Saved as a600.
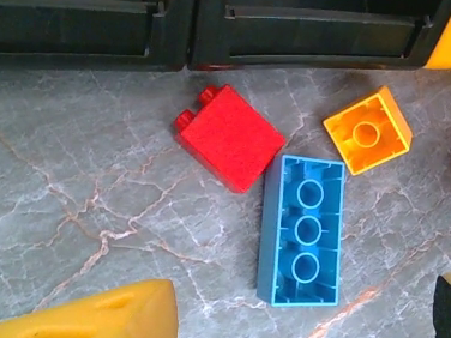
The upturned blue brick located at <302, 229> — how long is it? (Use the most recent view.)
6.4 centimetres

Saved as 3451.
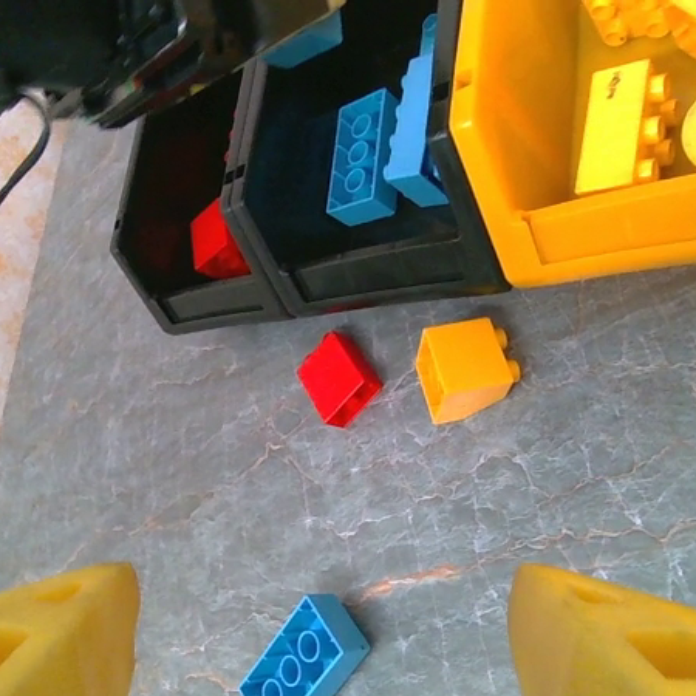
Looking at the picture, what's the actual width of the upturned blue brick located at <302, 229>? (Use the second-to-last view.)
3.6 centimetres

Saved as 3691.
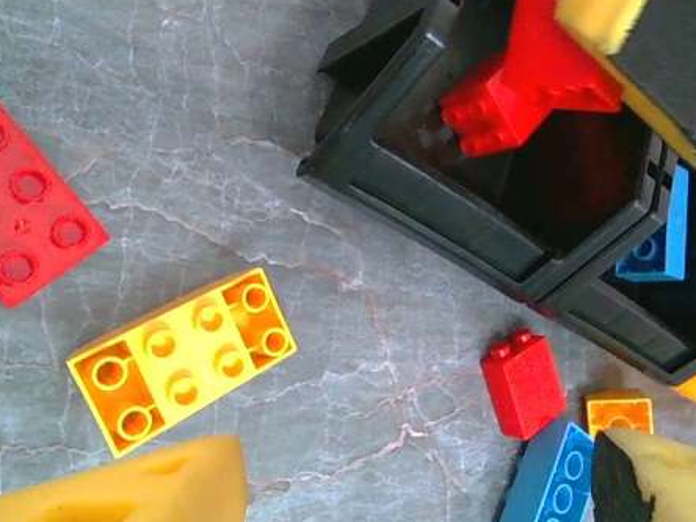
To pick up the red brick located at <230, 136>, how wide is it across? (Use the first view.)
3.9 centimetres

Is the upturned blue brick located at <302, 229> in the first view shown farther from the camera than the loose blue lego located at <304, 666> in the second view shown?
No

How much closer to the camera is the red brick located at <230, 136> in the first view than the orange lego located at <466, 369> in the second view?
3.6 centimetres

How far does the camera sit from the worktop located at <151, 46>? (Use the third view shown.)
20.9 centimetres

